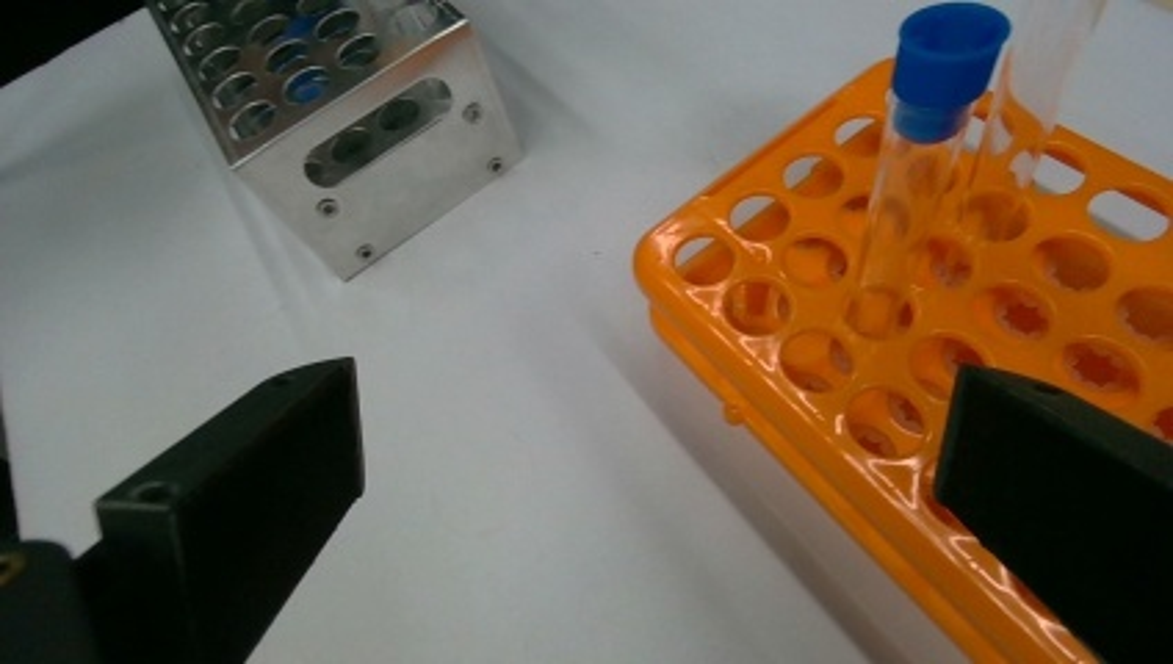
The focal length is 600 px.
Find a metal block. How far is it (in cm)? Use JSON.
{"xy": [344, 89], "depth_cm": 21.6}
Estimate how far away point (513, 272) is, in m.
0.255
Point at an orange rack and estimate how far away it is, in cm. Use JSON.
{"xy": [1049, 308], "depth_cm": 15.3}
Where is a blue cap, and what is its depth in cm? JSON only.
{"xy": [955, 34], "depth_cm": 9.9}
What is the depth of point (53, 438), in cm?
26.7
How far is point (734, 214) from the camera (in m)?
0.194
